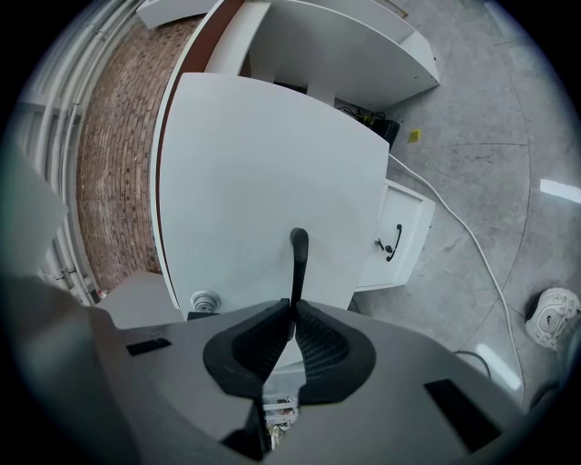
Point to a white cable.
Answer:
(473, 236)

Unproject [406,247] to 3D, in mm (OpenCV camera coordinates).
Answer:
(381, 45, 386)

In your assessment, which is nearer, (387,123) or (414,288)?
(414,288)

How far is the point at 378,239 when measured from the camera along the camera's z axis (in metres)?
0.346

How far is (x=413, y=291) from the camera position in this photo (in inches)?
16.18

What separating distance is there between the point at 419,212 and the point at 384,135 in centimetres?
46.3

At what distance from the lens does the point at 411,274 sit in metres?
0.432

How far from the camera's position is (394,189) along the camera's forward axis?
307 mm

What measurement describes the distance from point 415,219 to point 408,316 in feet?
1.273

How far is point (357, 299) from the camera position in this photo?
74.7cm

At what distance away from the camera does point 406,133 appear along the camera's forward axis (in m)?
0.441

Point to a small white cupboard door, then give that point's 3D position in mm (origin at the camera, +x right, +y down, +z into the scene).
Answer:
[408,219], at (359, -45, 352)

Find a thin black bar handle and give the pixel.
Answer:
(299, 259)

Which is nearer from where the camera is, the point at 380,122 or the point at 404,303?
the point at 404,303

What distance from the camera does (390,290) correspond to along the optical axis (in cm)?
52.4

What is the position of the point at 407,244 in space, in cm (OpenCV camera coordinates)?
(38.2, 3.6, 38.4)

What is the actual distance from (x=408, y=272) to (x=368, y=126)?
819 millimetres

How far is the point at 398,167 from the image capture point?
20.02 inches

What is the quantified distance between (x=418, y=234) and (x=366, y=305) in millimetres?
486
